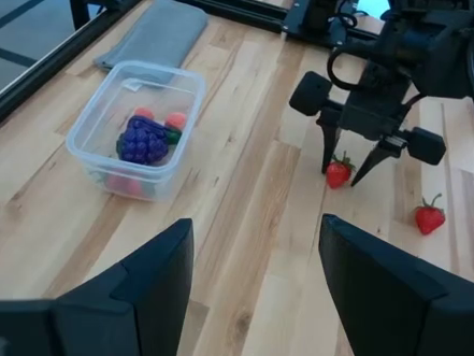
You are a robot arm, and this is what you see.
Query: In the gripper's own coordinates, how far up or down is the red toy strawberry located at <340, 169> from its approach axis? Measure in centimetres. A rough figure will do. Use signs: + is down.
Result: 10
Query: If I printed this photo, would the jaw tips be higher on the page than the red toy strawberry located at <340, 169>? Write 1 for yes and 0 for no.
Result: 0
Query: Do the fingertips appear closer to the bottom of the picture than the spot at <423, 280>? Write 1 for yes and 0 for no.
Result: 0
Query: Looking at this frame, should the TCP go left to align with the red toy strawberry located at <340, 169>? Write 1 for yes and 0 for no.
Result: 0
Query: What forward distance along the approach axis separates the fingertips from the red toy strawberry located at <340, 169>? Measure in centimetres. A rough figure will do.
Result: 34
